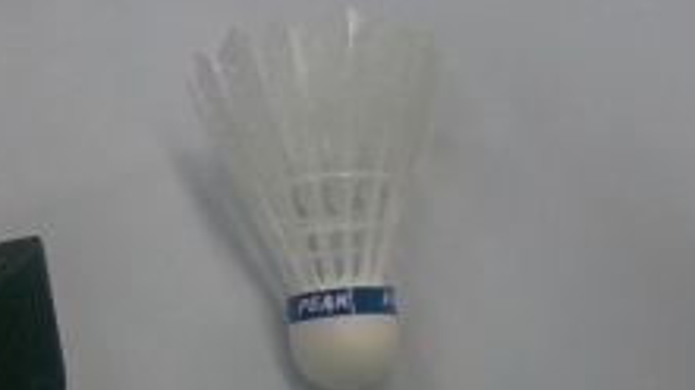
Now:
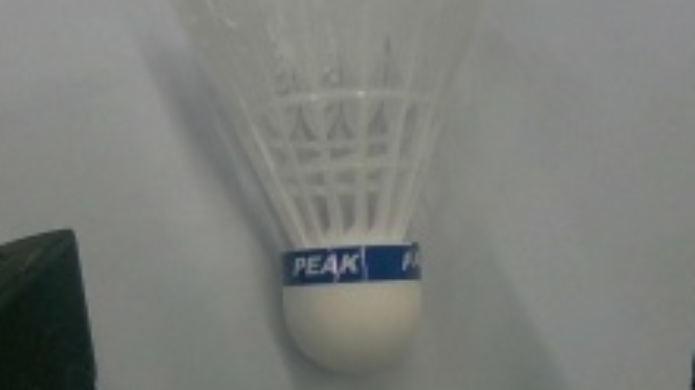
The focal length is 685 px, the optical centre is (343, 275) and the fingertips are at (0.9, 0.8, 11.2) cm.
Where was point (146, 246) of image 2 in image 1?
[172, 303]
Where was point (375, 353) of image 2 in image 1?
[365, 373]
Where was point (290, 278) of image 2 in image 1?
[296, 316]
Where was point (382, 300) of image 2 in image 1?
[367, 329]
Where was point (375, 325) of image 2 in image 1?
[363, 350]
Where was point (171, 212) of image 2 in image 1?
[192, 276]
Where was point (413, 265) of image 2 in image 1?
[390, 303]
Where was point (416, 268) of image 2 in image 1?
[393, 306]
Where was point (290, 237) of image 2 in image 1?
[292, 289]
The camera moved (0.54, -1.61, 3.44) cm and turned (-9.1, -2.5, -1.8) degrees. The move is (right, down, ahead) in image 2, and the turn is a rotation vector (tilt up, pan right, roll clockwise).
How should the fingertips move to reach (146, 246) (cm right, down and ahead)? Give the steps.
In image 1: (172, 303)
Lens distortion: small
With the camera's turn undone = (172, 303) rotated by (9.1, 2.5, 1.8) degrees = (203, 189)
Shift in x = 203 - 146 = 57 px
Pixels from centre = 203 - 343 = -140 px
Depth = (focal length · move right - pixels from centre · move ahead) / shift = (685 · 0.54 - (-140) · 3.44) / 57 = (369.9 - (-481.6)) / 57 = 851.5 / 57 = 14.9 cm
Right of the camera = (x - centre x) · depth / focal length = (146 - 343) · 14.9 / 685 = -4.3 cm
Down from the camera = (y - centre y) · depth / focal length = (246 - 275) · 14.9 / 685 = -0.6 cm
Offset = (right, down, depth) - fingertips = (-4.3, -0.6, 14.9) - (0.9, 0.8, 11.2) = (-5.2, -1.4, 3.7) cm
Between the fingers? no
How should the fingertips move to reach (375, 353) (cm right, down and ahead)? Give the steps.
In image 1: (365, 373)
Lens distortion: small
With the camera's turn undone = (365, 373) rotated by (9.1, 2.5, 1.8) degrees = (393, 265)
Shift in y = 265 - 353 = -88 px
Pixels from centre = 265 - 275 = -10 px
Depth = (focal length · move down - pixels from centre · move ahead) / shift = (685 · (-1.61) - (-10) · 3.44) / (-88) = (-1102.85 - (-34.4)) / (-88) = -1068.45 / (-88) = 12.1 cm
Right of the camera = (x - centre x) · depth / focal length = (375 - 343) · 12.1 / 685 = 0.6 cm
Down from the camera = (y - centre y) · depth / focal length = (353 - 275) · 12.1 / 685 = 1.4 cm
Offset = (right, down, depth) - fingertips = (0.6, 1.4, 12.1) - (0.9, 0.8, 11.2) = (-0.3, 0.6, 0.9) cm
Between the fingers? maybe
